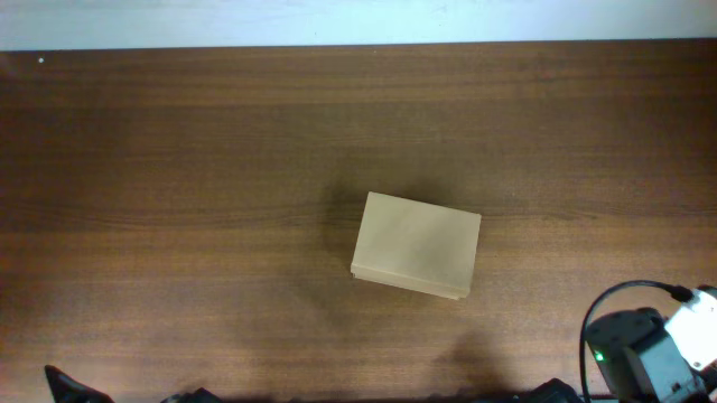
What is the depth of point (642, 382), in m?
0.428
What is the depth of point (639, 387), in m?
0.437
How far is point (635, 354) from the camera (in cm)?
41.6
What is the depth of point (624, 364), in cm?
43.6
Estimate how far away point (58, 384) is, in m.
0.557
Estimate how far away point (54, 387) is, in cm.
55.7
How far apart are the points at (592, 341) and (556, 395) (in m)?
0.290
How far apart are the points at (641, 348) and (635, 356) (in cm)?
0.8
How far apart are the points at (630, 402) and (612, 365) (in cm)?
3.8
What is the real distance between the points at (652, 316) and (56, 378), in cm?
65.5
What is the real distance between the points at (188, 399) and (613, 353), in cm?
54.4
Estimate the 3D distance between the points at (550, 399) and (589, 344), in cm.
28.4
